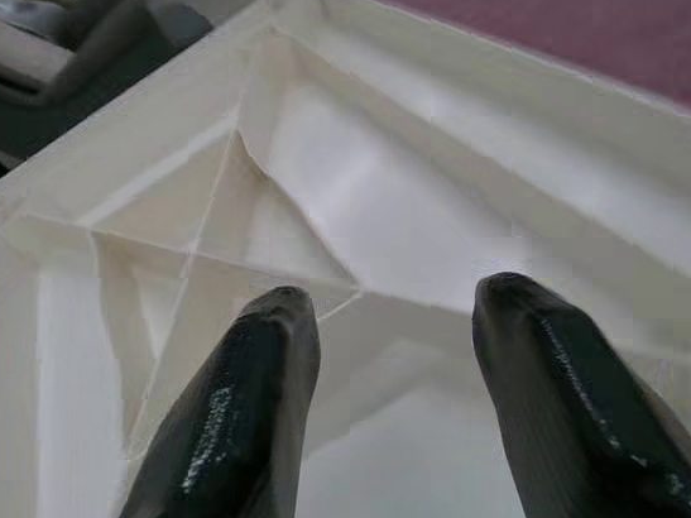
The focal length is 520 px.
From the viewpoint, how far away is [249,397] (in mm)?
63

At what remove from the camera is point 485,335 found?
92 millimetres

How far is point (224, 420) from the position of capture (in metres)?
0.060

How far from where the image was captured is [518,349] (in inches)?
2.97

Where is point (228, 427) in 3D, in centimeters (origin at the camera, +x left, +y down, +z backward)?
(1.4, 1.9, -6.0)

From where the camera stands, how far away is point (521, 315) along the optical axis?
0.250 feet

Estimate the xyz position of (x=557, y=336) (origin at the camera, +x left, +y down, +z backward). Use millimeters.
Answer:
(-28, 10, -68)

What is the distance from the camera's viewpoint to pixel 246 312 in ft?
0.267

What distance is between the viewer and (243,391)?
0.064 m

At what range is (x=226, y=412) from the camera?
0.201 ft

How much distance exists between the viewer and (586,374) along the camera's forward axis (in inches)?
2.48
